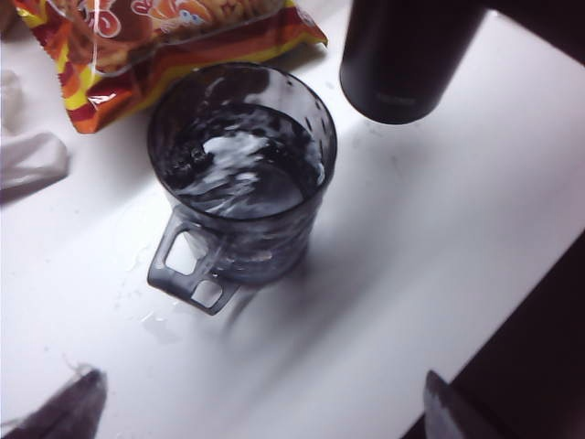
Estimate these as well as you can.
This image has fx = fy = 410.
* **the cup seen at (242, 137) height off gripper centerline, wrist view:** up by 1.7 cm
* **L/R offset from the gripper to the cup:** left by 2.0 cm
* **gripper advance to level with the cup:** 13.2 cm
